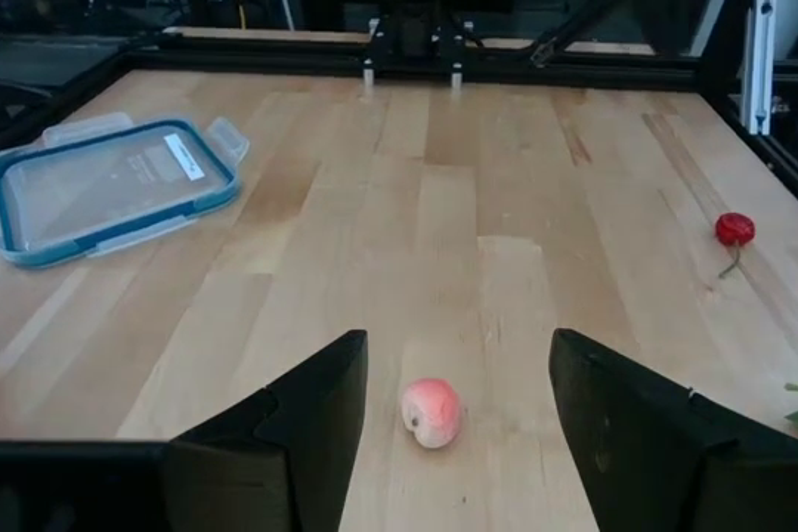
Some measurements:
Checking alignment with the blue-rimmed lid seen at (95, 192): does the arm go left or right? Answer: left
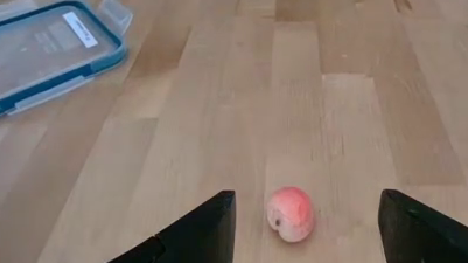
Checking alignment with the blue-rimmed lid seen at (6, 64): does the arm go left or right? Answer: left
